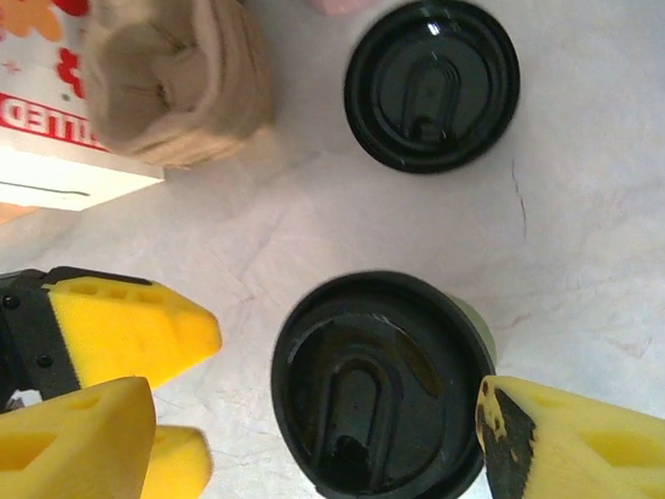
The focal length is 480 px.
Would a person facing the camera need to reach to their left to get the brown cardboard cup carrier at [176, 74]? No.
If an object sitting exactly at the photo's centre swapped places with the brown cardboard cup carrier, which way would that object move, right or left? Left.
